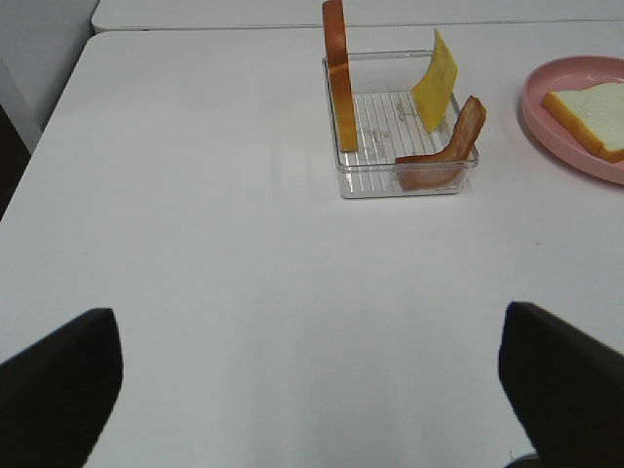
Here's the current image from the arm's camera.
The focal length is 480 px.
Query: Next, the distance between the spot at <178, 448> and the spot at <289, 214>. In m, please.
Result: 0.221
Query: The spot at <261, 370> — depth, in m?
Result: 0.367
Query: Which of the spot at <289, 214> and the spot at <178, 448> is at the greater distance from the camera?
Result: spot at <289, 214>
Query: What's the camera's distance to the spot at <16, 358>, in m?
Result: 0.092
